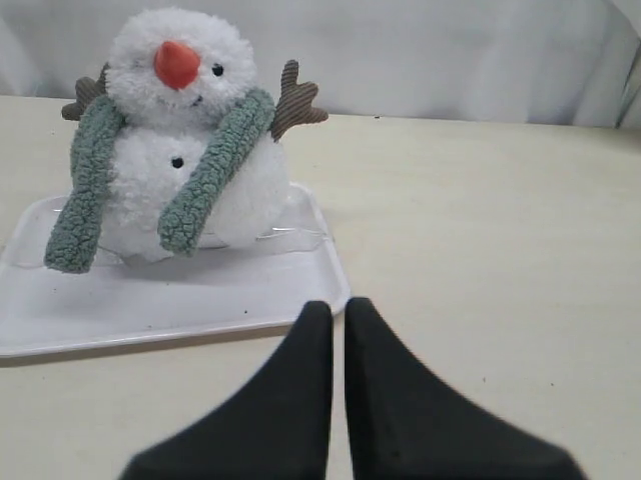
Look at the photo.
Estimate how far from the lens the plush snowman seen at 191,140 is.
36.1 cm

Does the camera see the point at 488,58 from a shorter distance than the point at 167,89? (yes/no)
no

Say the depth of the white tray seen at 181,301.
37.8 cm

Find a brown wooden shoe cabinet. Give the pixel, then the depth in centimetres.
not visible

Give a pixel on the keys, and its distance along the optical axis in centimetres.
not found

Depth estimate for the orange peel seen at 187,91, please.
not in frame

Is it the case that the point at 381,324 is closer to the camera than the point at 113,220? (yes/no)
yes

